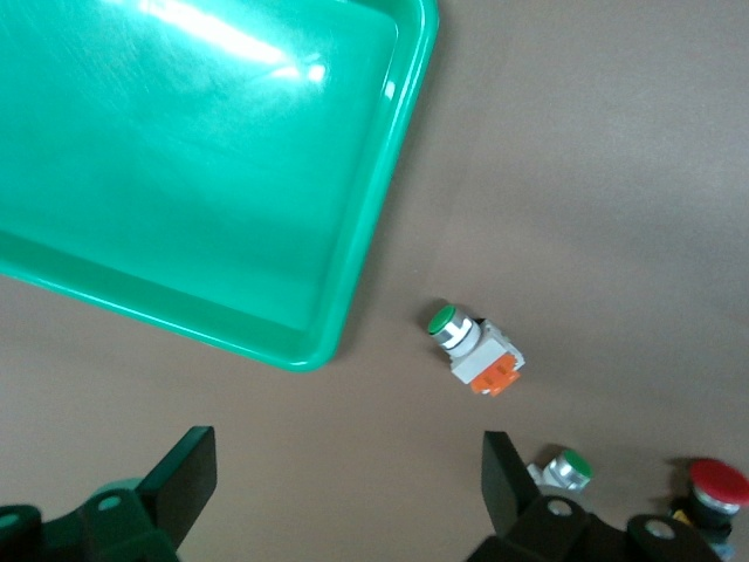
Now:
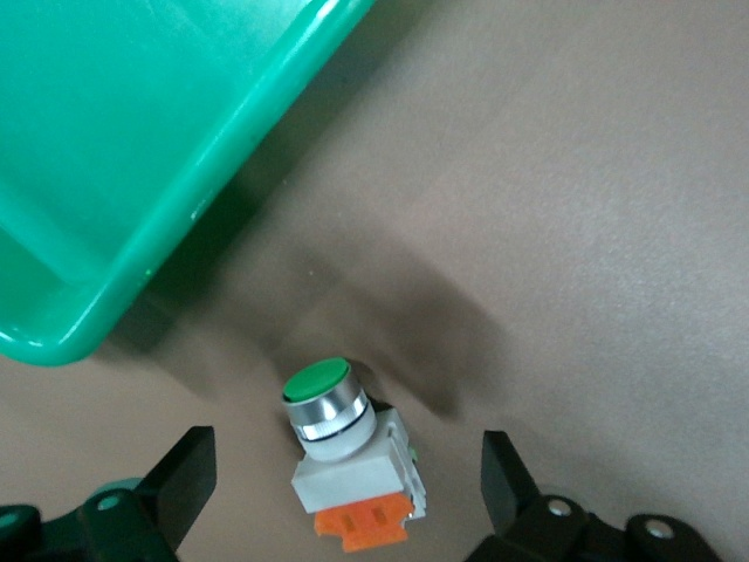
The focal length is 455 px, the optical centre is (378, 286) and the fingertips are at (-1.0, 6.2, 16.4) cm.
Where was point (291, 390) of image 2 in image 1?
[432, 329]
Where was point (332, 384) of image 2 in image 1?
[450, 318]
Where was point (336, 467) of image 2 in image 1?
[469, 356]
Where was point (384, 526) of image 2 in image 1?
[506, 374]
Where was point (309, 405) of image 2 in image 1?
[443, 332]
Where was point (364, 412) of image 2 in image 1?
[472, 325]
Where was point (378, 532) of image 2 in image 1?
[504, 378]
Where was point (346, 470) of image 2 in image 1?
[475, 355]
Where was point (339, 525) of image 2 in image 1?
[484, 383]
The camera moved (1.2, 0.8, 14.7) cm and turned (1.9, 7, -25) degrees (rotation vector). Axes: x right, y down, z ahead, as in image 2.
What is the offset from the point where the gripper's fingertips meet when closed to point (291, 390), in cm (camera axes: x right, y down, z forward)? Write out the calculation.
Same point in image 1: (432, 329)
Lens distortion: small
Corrected for the turn = (432, 329) rotated by (-1.9, -7, 25) degrees = (352, 350)
Shift in x = 352 − 291 = 61 px
Pixels from centre = 352 − 378 = -26 px
Depth = (focal length × move right − pixels from centre × move ahead) ÷ shift = (455 × 1.2 − (-26) × 14.7) ÷ 61 = (546 − (-382.2)) ÷ 61 = 928.2 ÷ 61 = 15.2 cm
Right of the camera = (x − centre x) × depth ÷ focal length = (291 − 378) × 15.2 ÷ 455 = -2.9 cm
Down from the camera = (y − centre y) × depth ÷ focal length = (390 − 286) × 15.2 ÷ 455 = 3.5 cm
Offset = (right, down, depth) − fingertips = (-2.9, 3.5, 15.2) − (-1.0, 6.2, 16.4) = (-1.9, -2.7, -1.2) cm
Between the fingers? no
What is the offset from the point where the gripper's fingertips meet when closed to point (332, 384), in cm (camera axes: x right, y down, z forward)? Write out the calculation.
Same point in image 1: (450, 318)
Lens distortion: small
Corrected for the turn = (450, 318) rotated by (-1.9, -7, 25) degrees = (372, 348)
Shift in x = 372 − 332 = 40 px
Pixels from centre = 372 − 378 = -6 px
Depth = (focal length × move right − pixels from centre × move ahead) ÷ shift = (455 × 1.2 − (-6) × 14.7) ÷ 40 = (546 − (-88.2)) ÷ 40 = 634.2 ÷ 40 = 15.9 cm
Right of the camera = (x − centre x) × depth ÷ focal length = (332 − 378) × 15.9 ÷ 455 = -1.6 cm
Down from the camera = (y − centre y) × depth ÷ focal length = (384 − 286) × 15.9 ÷ 455 = 3.4 cm
Offset = (right, down, depth) − fingertips = (-1.6, 3.4, 15.9) − (-1.0, 6.2, 16.4) = (-0.6, -2.8, -0.5) cm
Between the fingers? no
